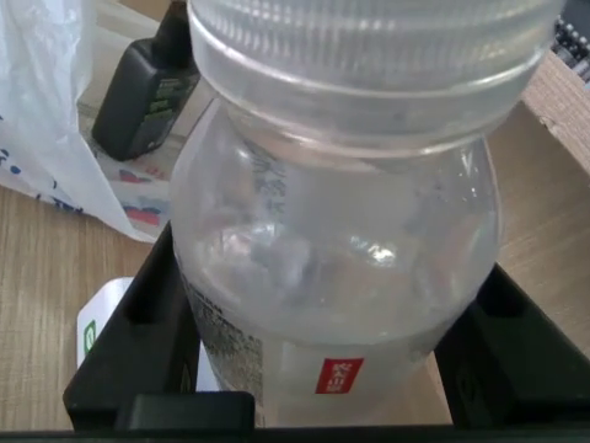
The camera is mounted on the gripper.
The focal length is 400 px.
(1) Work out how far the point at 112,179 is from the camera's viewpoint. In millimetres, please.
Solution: The point at 112,179 sits about 319 mm away.
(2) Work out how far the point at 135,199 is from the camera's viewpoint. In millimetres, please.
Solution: The point at 135,199 sits about 316 mm away.
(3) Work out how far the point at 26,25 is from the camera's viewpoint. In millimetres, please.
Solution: The point at 26,25 sits about 215 mm away.
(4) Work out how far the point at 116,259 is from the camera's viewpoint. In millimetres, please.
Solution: The point at 116,259 sits about 287 mm away.
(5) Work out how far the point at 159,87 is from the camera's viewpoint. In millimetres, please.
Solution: The point at 159,87 sits about 291 mm away.
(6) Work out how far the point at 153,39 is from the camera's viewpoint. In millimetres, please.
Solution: The point at 153,39 sits about 289 mm away.
